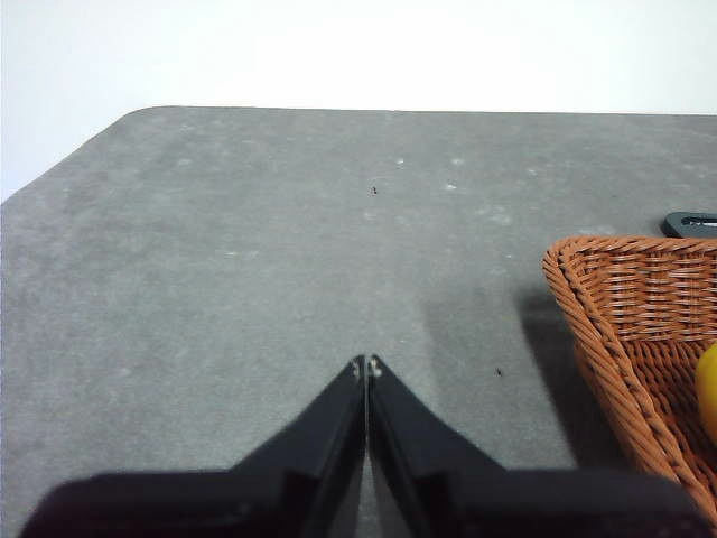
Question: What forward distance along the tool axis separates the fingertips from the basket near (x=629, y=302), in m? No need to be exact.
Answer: 0.16 m

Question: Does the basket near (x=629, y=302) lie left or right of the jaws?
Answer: Right

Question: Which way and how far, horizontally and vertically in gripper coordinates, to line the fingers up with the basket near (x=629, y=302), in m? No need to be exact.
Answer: Right: 0.16 m, down: 0.05 m

